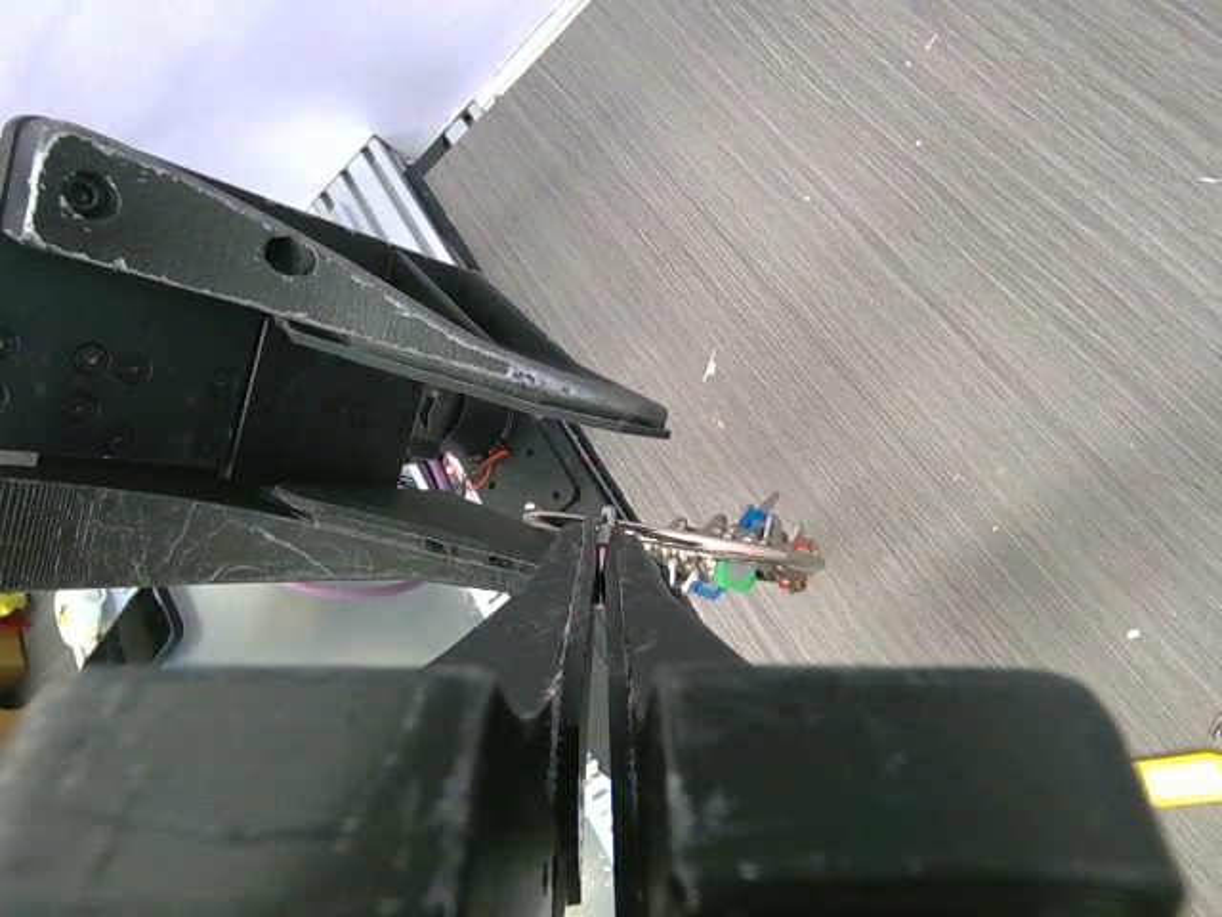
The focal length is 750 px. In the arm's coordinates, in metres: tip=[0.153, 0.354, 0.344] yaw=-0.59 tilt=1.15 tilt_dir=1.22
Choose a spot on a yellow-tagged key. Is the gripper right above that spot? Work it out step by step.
Yellow-tagged key: pixel (1173, 778)
Where the gripper would land: (872, 597)
Offset right in the picture ≈ 0.077 m
Offset up in the picture ≈ -0.020 m
Picture right, in the arm's axes = (cos(yaw), sin(yaw)) = (cos(-0.59), sin(-0.59)) = (0.831, -0.556)
Picture up, in the arm's axes = (-sin(yaw), cos(yaw)) = (0.556, 0.831)
Move = offset right × picture right + offset up × picture up = 0.077 × (0.831, -0.556) + (-0.020) × (0.556, 0.831) = (0.053, -0.059) m
Goal = tip + move = (0.153, 0.354) + (0.053, -0.059) = (0.206, 0.295) m
Length of the move = √(0.053² + (-0.059)²) = 0.079 m
Lined up (within 0.02 m)? 0.079 ≥ 0.02, so no
